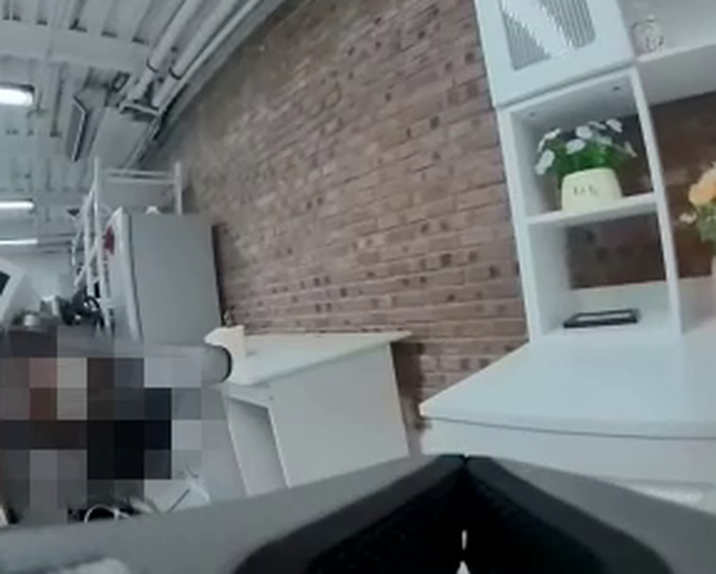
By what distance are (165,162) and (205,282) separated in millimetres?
1619

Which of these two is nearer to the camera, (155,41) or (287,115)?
(287,115)

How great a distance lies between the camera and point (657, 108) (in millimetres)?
666

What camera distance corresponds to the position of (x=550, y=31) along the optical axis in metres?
0.582

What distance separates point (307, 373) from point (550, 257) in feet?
2.299

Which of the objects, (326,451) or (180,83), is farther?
(180,83)

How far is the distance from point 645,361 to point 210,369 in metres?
0.518

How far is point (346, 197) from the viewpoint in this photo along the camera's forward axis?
1.533m

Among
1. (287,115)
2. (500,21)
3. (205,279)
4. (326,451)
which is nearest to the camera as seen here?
(500,21)

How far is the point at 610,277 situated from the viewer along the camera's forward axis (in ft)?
2.669

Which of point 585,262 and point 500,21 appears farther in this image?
point 585,262

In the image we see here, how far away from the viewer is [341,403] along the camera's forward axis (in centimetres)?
110.9

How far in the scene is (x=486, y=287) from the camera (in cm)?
110.5

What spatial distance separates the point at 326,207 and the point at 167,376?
1.461 meters

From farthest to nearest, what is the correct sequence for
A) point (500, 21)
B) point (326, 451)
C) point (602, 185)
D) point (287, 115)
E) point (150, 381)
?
point (287, 115) → point (326, 451) → point (500, 21) → point (602, 185) → point (150, 381)

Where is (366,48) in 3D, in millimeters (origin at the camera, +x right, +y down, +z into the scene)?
(-9, -964, 1390)

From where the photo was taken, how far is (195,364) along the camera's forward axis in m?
0.232

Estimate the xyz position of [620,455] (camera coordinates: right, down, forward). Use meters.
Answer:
(0.243, 0.171, 0.287)

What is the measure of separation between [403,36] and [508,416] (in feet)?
4.554

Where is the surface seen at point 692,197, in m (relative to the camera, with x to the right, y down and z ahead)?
(0.569, -0.158, 0.471)

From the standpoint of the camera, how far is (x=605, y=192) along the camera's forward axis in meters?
0.595

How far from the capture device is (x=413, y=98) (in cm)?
123.7

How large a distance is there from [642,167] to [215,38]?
2.369 m
